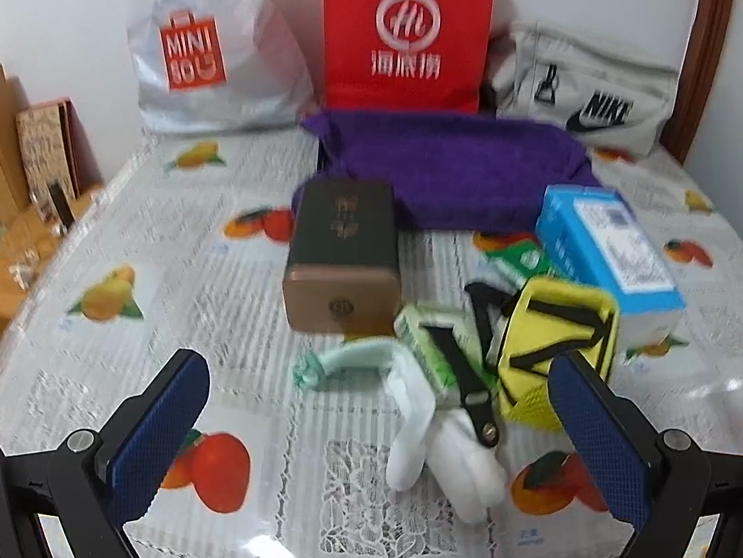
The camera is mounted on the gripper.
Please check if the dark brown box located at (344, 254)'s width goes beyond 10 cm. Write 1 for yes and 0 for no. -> 0
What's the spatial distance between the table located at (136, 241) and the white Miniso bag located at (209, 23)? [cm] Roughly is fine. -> 27 cm
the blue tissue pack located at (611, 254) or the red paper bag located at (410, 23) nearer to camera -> the blue tissue pack
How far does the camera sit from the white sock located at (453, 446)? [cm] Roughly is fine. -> 21 cm
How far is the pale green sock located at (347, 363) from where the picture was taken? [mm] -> 221 mm
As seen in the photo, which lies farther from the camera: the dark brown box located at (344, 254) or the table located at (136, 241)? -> the table
